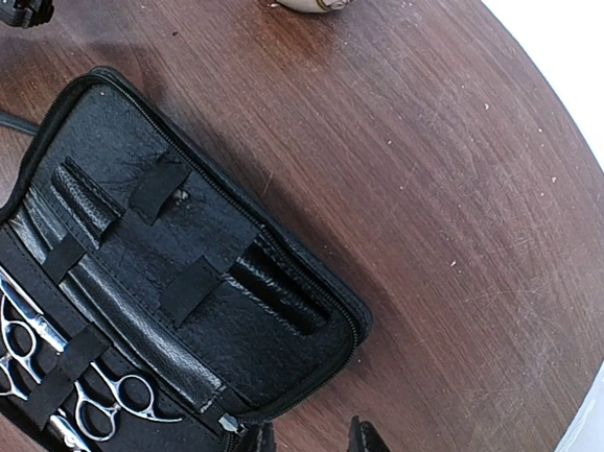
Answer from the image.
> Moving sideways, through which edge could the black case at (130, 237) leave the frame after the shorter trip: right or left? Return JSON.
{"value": "left"}
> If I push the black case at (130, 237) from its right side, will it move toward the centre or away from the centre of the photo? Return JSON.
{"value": "away from the centre"}
